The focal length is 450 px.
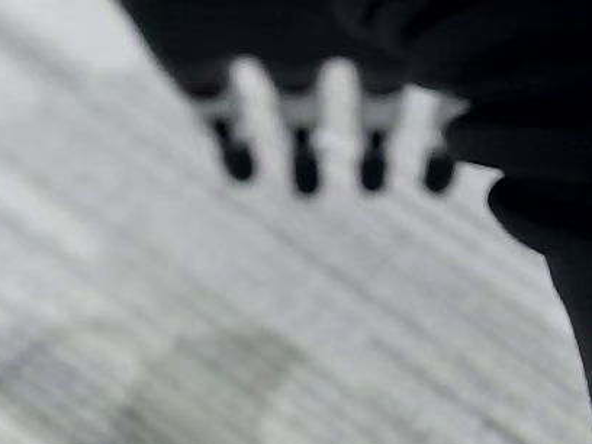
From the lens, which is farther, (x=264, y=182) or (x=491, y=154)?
(x=264, y=182)

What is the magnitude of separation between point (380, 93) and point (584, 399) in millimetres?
263

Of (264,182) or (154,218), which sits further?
(264,182)

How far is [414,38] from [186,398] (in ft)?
0.78

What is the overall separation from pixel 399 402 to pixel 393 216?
13.7 cm

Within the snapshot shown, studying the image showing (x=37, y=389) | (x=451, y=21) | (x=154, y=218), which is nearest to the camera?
(x=451, y=21)

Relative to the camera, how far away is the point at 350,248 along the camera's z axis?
12.57 inches

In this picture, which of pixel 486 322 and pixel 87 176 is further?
pixel 87 176

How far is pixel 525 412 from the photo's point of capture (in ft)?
0.87

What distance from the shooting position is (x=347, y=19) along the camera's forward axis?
0.09m

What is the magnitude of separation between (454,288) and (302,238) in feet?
0.38

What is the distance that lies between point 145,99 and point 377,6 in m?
0.33

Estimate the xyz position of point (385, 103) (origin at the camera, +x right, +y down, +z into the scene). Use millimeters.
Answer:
(29, -38, 147)

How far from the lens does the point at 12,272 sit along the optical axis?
29.2cm

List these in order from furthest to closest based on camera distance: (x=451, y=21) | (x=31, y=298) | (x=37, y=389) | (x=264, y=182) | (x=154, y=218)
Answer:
1. (x=264, y=182)
2. (x=154, y=218)
3. (x=31, y=298)
4. (x=37, y=389)
5. (x=451, y=21)

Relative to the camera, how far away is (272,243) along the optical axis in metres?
0.32

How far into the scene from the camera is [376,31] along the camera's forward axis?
78mm

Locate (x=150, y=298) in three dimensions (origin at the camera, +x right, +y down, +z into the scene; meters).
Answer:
(-0.087, 0.047, 0.289)

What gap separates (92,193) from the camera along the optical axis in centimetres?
32.6

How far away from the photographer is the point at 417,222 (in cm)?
33.6

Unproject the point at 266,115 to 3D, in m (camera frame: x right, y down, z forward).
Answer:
(-0.022, -0.083, 0.379)

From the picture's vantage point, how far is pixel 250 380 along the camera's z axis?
0.27 metres

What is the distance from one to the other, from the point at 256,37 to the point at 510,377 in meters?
0.27
